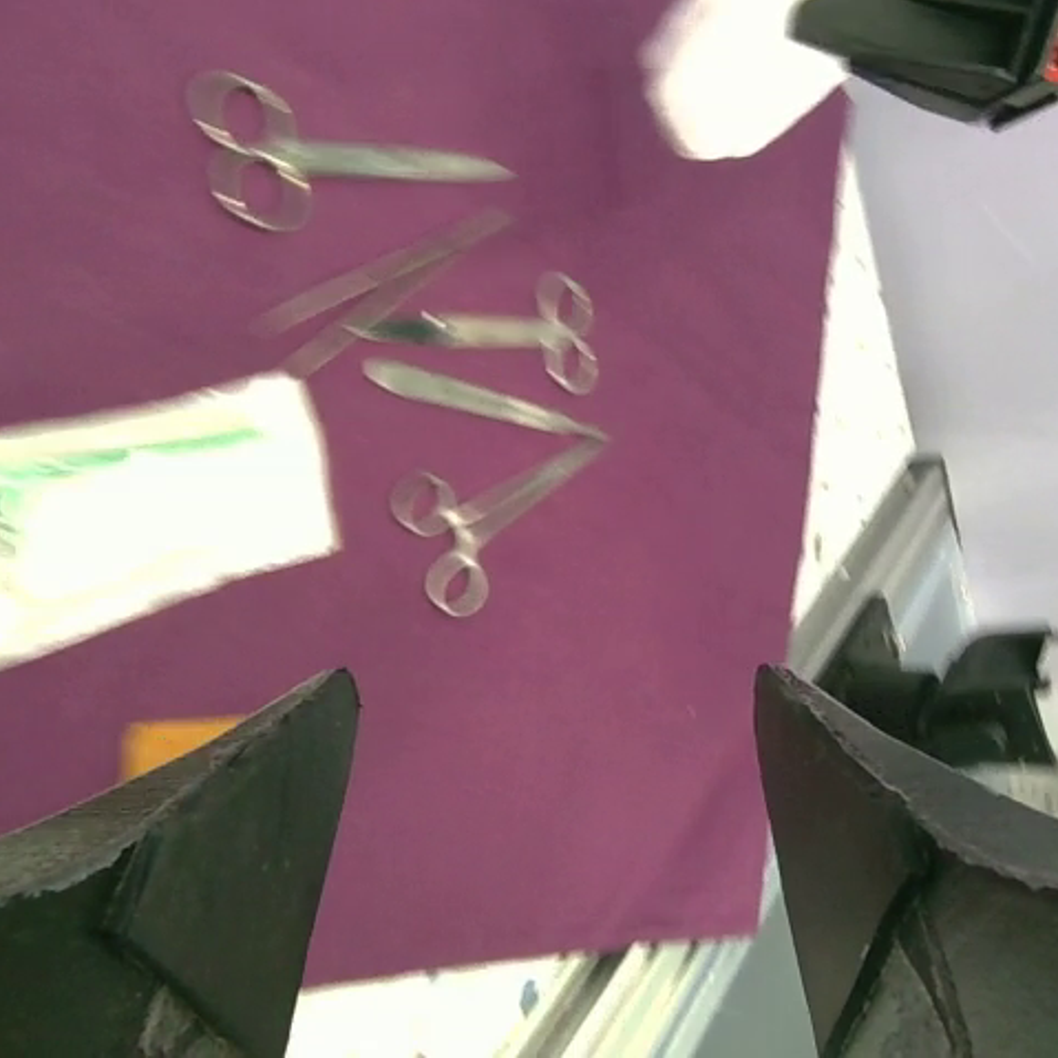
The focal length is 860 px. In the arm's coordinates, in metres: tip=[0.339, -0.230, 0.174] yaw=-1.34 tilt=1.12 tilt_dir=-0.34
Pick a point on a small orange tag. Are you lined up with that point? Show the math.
Small orange tag: at (155, 743)
Spot straight below the gripper: (151, 619)
Gap right in the picture ≈ 0.001 m
Gap up in the picture ≈ -0.037 m
Picture right, in the arm's axes = (cos(yaw), sin(yaw)) = (cos(-1.34), sin(-1.34)) = (0.229, -0.973)
Picture up, in the arm's axes = (-sin(yaw), cos(yaw)) = (0.973, 0.229)
Move = gap right · picture right + gap up · picture up = 0.001 · (0.229, -0.973) + (-0.037) · (0.973, 0.229) = (-0.036, -0.009) m
New position = tip + move = (0.339, -0.230) + (-0.036, -0.009) = (0.303, -0.239) m
Length of the move = √((-0.036)² + (-0.009)²) = 0.037 m
Lined up (within 0.02 m)? 0.037 ≥ 0.02, so no
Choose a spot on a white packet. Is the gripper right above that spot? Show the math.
White packet: at (32, 537)
Spot straight below the gripper: (151, 619)
Gap right in the picture ≈ -0.032 m
Gap up in the picture ≈ 0.024 m
Picture right, in the arm's axes = (cos(yaw), sin(yaw)) = (cos(-1.34), sin(-1.34)) = (0.229, -0.973)
Picture up, in the arm's axes = (-sin(yaw), cos(yaw)) = (0.973, 0.229)
Move = gap right · picture right + gap up · picture up = -0.032 · (0.229, -0.973) + 0.024 · (0.973, 0.229) = (0.016, 0.037) m
New position = tip + move = (0.339, -0.230) + (0.016, 0.037) = (0.355, -0.193) m
Length of the move = √(0.016² + 0.037²) = 0.040 m
Lined up (within 0.02 m)? 0.040 ≥ 0.02, so no
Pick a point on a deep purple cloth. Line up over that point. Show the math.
Deep purple cloth: at (557, 798)
Spot straight below the gripper: (151, 619)
Gap right in the picture ≈ 0.181 m
Gap up in the picture ≈ -0.092 m
Picture right, in the arm's axes = (cos(yaw), sin(yaw)) = (cos(-1.34), sin(-1.34)) = (0.229, -0.973)
Picture up, in the arm's axes = (-sin(yaw), cos(yaw)) = (0.973, 0.229)
Move = gap right · picture right + gap up · picture up = 0.181 · (0.229, -0.973) + (-0.092) · (0.973, 0.229) = (-0.048, -0.197) m
New position = tip + move = (0.339, -0.230) + (-0.048, -0.197) = (0.291, -0.427) m
Length of the move = √((-0.048)² + (-0.197)²) = 0.203 m
Lined up already (within 0.02 m)? 0.203 ≥ 0.02, so no
